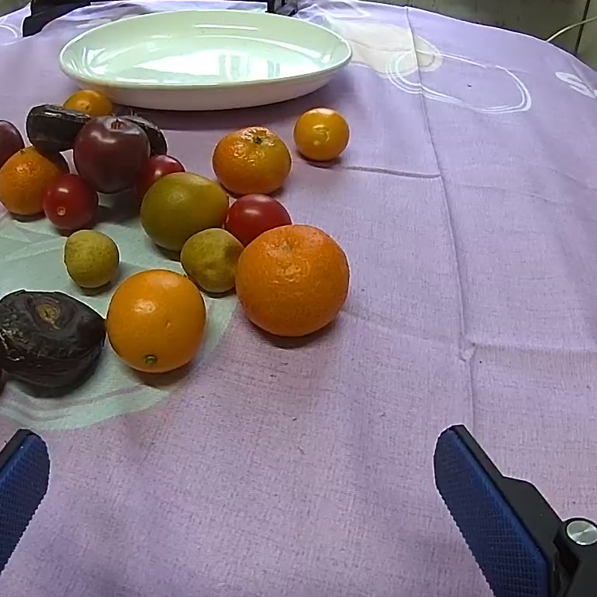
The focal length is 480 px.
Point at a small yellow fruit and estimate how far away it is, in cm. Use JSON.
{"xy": [92, 256], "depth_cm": 20.1}
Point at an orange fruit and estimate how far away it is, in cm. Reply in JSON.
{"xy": [291, 274], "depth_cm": 17.5}
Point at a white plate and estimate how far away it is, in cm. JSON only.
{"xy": [187, 59], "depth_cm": 41.8}
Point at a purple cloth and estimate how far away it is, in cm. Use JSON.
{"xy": [243, 580], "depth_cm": 12.8}
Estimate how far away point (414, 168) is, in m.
0.292
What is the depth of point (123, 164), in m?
0.223
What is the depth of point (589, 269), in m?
0.222
